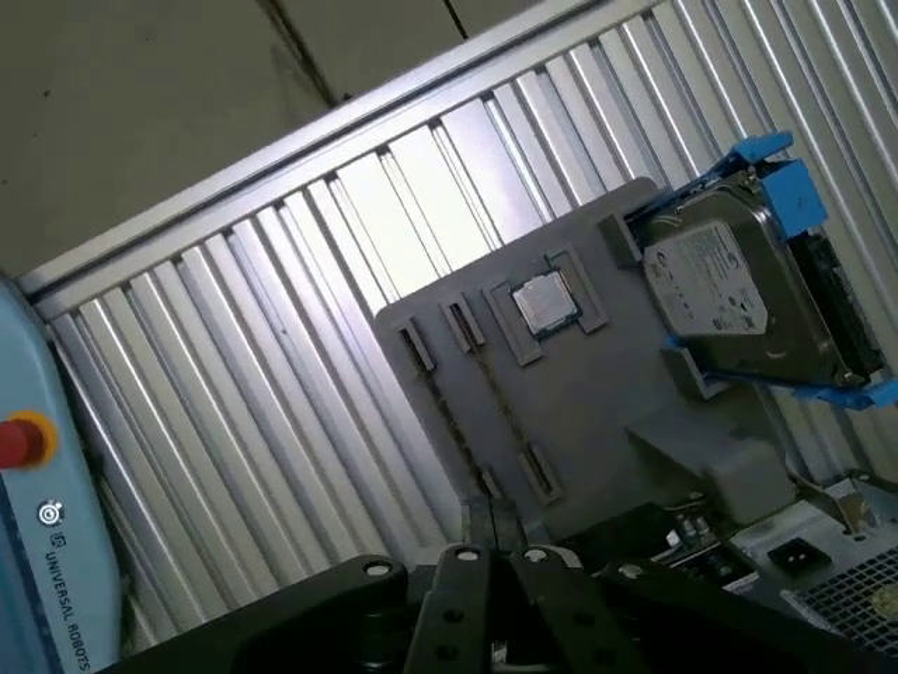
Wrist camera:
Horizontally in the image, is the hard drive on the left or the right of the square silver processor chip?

right

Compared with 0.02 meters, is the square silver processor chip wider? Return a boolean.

true

